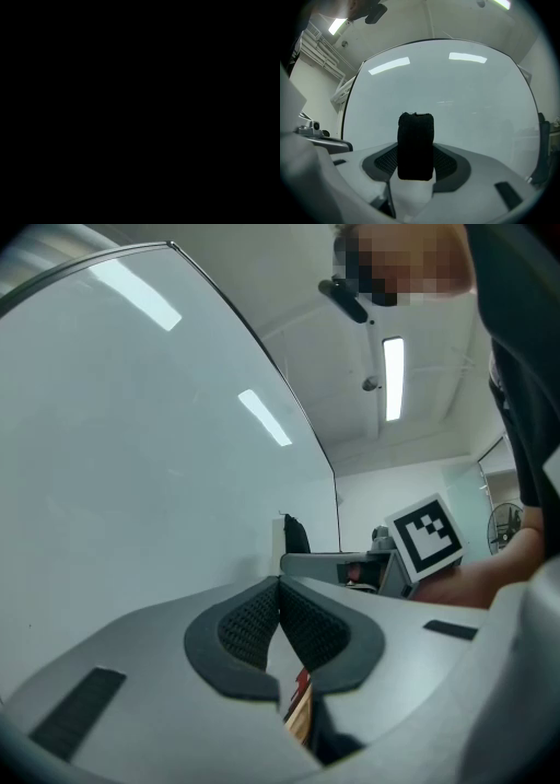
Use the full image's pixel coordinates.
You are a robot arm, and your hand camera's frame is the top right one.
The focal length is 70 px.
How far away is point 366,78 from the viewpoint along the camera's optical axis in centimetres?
24.9

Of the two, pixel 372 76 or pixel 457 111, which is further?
pixel 372 76

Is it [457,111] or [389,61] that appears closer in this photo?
[457,111]

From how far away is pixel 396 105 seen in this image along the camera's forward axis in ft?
0.588

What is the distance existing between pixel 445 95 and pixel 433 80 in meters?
0.060

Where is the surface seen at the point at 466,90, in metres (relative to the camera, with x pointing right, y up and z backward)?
(0.134, 0.061, -0.160)

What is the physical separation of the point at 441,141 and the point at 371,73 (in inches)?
15.55

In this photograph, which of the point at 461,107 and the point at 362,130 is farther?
the point at 362,130

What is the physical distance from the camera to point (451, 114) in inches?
5.74

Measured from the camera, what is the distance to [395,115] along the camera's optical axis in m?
0.170

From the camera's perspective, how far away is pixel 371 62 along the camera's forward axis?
29.1cm

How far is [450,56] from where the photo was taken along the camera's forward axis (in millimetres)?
206

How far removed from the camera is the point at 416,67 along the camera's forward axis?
211 mm

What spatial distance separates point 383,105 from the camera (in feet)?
0.617

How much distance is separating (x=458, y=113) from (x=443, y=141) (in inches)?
2.98

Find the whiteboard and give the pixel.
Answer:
(463,110)

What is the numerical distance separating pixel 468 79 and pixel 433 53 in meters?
0.184

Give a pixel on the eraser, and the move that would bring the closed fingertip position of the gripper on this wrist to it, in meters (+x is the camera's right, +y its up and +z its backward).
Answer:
[416,146], offset (0.003, 0.002, 0.019)

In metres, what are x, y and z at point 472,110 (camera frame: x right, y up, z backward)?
(0.134, 0.002, -0.139)
